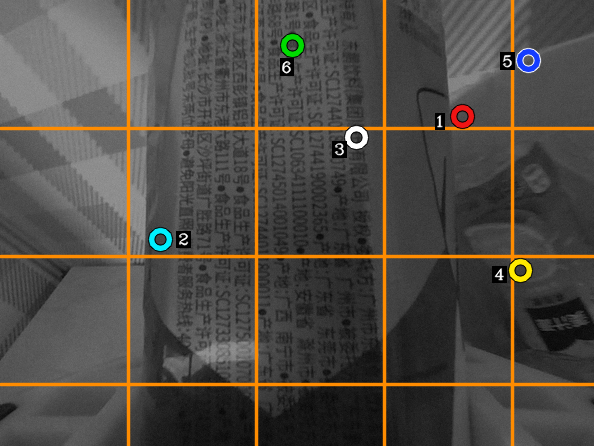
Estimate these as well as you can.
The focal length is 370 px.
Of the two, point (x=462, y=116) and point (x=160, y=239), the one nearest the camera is point (x=160, y=239).
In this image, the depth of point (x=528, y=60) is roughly 22.6 cm.
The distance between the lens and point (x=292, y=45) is 6.5 cm.
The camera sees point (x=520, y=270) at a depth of 20.9 cm.
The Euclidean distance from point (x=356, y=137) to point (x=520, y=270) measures 19.6 cm.
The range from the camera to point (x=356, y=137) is 6.1 cm.
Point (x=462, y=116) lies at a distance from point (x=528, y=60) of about 5.3 cm.
